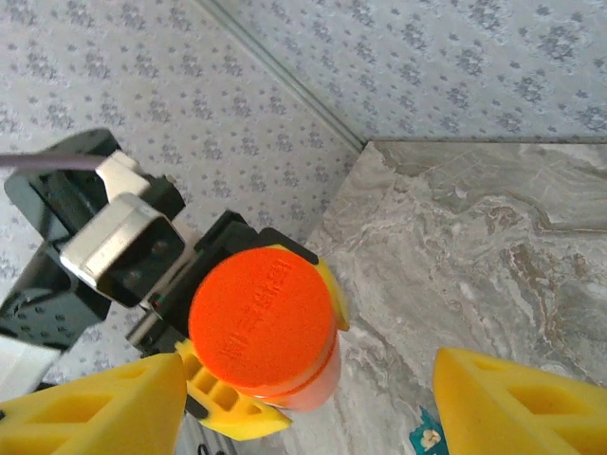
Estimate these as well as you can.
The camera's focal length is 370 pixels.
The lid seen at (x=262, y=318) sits 12 cm from the camera.
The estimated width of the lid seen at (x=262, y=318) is 5 cm.
